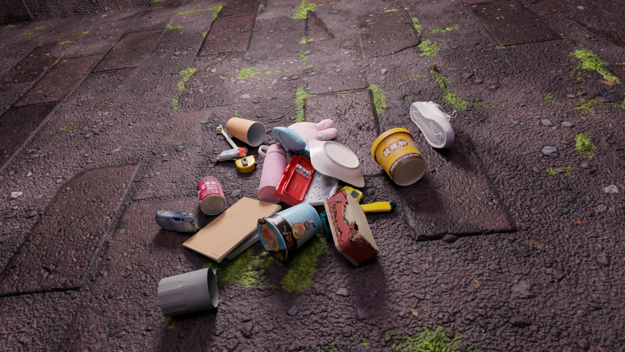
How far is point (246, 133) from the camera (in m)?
1.376
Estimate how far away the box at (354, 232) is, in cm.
99.9
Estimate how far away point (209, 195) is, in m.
1.150
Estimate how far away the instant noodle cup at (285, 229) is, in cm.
102.7
